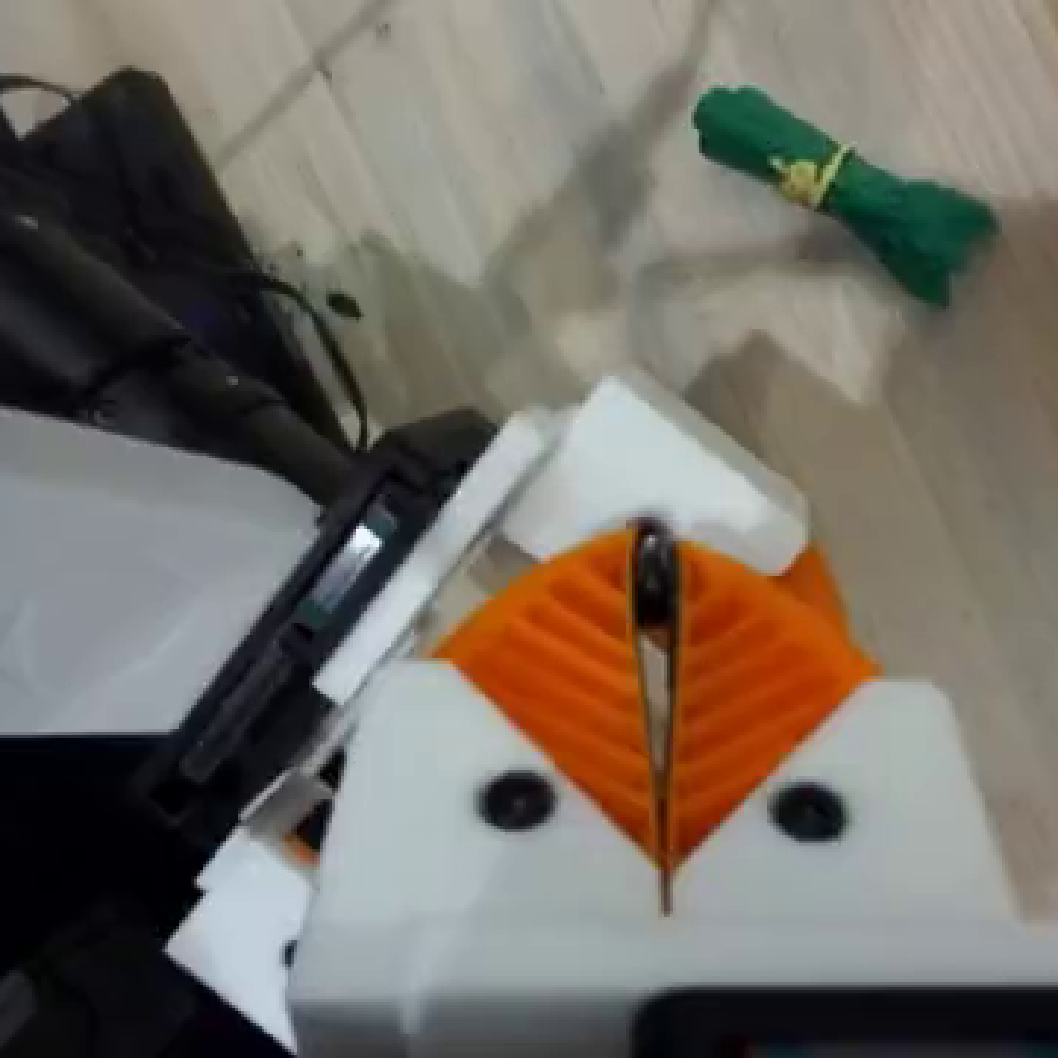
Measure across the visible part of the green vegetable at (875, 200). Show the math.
Physical size ≈ 9.7 cm
Opposite edges: (709, 92), (968, 261)
Size in pixels = √((968 − 709)² + (261 − 92)²) = 309 px
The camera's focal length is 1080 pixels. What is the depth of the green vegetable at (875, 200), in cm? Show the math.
Depth = focal length × physical size / size in pixels = 1080 × 9.7 / 309 = 33.9 cm
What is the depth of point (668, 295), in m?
0.381
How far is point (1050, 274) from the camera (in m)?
0.349
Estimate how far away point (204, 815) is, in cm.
23.8
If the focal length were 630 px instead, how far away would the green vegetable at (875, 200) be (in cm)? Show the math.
Depth = focal length × physical size / size in pixels = 630 × 9.7 / 309 = 19.8 cm
